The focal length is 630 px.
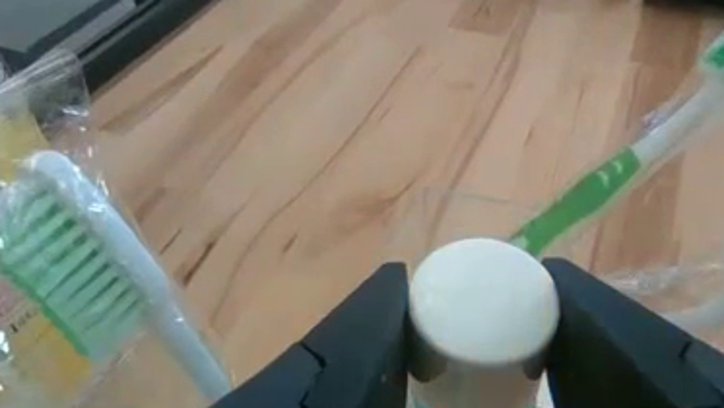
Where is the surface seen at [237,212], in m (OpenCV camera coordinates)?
(-0.064, 0.004, 0.337)

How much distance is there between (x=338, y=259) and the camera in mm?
312

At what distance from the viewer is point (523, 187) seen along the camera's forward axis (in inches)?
13.23

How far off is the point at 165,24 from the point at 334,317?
0.429m

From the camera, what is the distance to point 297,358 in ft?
0.237

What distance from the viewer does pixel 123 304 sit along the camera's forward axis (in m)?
0.099

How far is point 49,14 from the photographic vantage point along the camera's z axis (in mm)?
2144

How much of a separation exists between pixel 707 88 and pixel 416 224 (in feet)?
0.601

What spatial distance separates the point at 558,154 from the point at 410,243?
4.24 inches

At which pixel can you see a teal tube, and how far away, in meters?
(474, 323), 0.088 meters

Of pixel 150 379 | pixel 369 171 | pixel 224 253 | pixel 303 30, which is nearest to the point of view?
pixel 150 379

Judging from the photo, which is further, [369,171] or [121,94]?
[121,94]

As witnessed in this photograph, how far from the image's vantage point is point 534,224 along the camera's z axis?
212 mm

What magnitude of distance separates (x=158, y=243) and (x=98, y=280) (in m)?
0.238

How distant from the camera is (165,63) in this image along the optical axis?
1.442 feet

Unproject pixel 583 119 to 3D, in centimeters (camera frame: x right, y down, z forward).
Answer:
(13.6, -5.2, 37.2)

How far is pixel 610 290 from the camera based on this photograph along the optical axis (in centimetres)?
9.0

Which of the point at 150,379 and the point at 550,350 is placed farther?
the point at 150,379
